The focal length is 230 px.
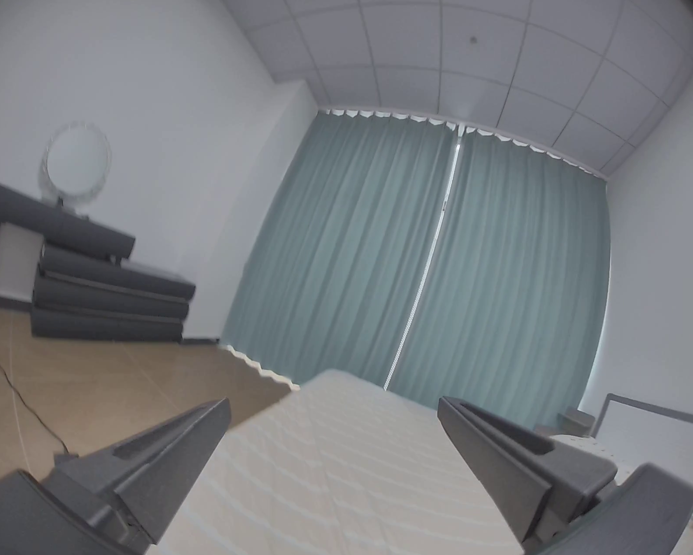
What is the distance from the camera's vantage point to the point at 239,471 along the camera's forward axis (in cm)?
33.3

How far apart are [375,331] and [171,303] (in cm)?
167.1

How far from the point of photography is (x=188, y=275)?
1.753 m

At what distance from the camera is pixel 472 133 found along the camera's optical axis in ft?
6.227

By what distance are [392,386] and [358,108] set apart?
2826 mm

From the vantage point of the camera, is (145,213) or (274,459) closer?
(274,459)

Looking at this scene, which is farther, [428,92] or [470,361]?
[428,92]

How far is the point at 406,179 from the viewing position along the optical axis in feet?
6.444

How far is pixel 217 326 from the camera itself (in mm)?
1993

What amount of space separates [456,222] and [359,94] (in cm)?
168.2

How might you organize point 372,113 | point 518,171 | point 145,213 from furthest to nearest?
1. point 372,113
2. point 518,171
3. point 145,213

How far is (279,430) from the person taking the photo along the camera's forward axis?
0.543 metres

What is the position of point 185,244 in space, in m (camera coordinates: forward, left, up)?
(1.832, 1.505, 0.327)

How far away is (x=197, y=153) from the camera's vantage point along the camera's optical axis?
5.378ft

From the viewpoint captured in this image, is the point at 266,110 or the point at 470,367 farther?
the point at 266,110

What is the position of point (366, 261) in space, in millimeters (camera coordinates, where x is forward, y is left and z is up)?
(1901, -164, 134)

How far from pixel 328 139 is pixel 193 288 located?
2044 mm

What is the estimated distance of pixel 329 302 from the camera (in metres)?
1.900

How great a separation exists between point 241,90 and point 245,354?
2.645m

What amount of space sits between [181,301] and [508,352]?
266.2cm

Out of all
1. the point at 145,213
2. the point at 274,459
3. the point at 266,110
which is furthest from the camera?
the point at 266,110

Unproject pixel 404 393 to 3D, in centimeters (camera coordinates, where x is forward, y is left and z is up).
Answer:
(160.0, -45.5, -88.4)

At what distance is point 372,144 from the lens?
83.93 inches
